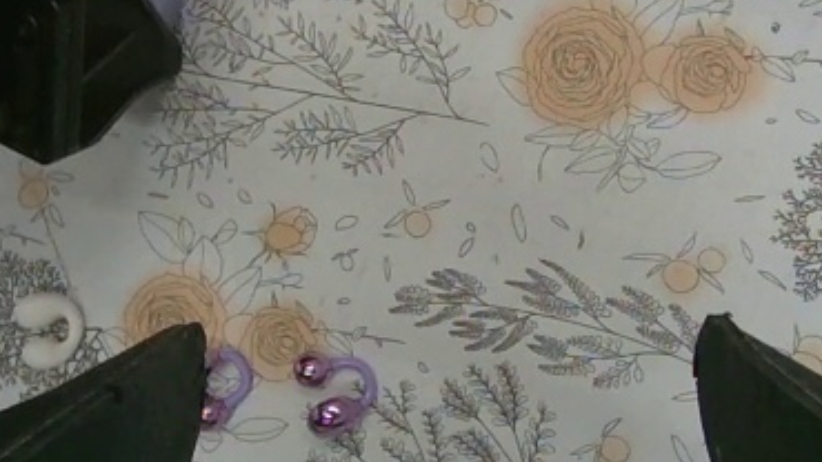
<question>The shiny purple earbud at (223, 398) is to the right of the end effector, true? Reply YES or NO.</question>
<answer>NO</answer>
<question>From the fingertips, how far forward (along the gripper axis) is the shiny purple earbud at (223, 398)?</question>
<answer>7.1 cm.</answer>
